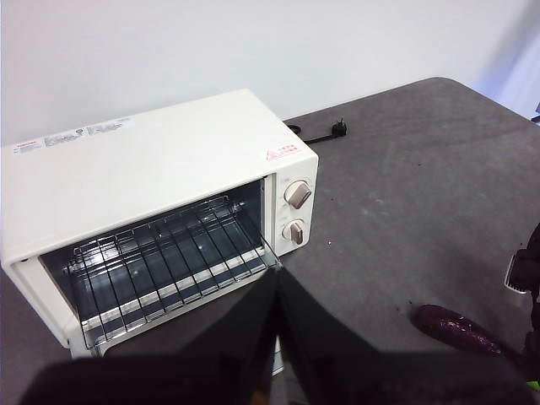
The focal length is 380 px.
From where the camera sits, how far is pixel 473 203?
72.8 centimetres

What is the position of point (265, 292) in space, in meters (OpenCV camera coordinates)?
(-0.003, 0.025, 0.108)

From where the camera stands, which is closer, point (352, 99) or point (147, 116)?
point (147, 116)

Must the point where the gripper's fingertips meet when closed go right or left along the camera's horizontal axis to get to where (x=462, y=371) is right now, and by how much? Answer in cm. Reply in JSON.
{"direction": "right", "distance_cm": 2.5}

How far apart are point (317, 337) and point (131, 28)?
692mm

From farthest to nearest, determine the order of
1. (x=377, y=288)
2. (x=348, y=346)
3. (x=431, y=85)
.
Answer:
(x=431, y=85), (x=377, y=288), (x=348, y=346)

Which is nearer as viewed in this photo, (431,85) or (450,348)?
(450,348)

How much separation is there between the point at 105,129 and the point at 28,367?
1.067 ft

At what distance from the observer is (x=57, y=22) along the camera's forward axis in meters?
0.59

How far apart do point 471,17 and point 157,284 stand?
1.05 meters

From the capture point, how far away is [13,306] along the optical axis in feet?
1.83

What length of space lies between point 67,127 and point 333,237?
0.52 metres

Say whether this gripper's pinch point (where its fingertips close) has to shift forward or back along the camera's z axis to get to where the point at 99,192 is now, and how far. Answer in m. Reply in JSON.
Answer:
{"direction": "forward", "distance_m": 0.306}

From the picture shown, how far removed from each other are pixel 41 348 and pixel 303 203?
1.307 ft

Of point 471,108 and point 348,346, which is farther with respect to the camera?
point 471,108

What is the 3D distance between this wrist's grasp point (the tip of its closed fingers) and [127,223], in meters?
0.32

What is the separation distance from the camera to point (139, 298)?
50.6cm

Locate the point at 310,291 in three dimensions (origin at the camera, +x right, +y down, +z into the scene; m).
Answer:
(0.052, 0.135, 0.581)

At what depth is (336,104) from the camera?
994 mm

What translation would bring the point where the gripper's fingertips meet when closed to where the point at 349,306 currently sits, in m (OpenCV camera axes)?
(0.106, 0.123, 0.441)

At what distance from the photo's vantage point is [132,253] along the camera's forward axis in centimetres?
58.6

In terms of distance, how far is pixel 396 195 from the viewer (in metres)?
0.74

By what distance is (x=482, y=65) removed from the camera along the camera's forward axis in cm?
120.0

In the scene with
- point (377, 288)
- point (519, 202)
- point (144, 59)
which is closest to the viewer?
point (377, 288)

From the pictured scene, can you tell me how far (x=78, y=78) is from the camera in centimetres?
65.3

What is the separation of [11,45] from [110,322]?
1.454 ft

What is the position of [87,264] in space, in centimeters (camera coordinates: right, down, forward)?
(-27.7, 9.0, 56.4)
